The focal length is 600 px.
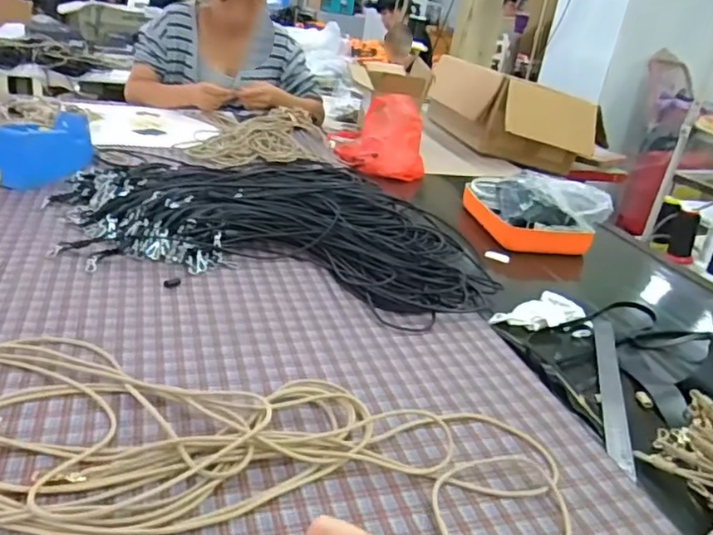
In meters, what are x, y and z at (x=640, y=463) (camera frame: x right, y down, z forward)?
(0.292, 0.201, 0.618)

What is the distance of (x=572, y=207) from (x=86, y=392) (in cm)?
93.5

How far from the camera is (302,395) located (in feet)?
1.95

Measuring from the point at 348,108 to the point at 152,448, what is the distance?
1.70m

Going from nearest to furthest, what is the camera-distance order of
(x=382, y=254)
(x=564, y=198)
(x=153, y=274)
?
(x=153, y=274), (x=382, y=254), (x=564, y=198)

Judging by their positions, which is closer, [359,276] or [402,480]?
[402,480]

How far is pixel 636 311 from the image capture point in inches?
35.62

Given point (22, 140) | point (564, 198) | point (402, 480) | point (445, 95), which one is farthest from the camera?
point (445, 95)

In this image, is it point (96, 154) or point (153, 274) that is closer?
point (153, 274)

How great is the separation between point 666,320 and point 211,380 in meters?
1.07

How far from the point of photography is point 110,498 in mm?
467

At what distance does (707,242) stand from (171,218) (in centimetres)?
112.2

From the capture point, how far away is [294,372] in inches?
25.44

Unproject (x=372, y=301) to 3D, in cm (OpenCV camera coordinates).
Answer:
(2.1, 4.6, 79.5)

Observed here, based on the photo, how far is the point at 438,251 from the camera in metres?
0.95

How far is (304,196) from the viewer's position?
3.253 feet

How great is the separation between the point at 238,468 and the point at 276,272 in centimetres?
39.4

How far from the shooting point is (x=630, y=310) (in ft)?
3.00

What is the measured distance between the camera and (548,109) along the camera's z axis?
172.8cm

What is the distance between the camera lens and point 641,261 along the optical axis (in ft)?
4.42

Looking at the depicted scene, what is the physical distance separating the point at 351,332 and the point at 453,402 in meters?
0.17

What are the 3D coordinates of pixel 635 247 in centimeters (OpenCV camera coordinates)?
(61.6, -4.3, 132.9)

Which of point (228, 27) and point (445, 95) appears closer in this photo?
point (228, 27)
